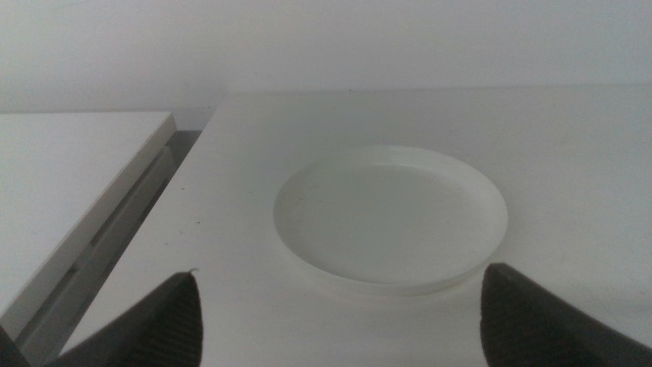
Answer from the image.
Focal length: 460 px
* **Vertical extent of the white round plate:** 16 mm
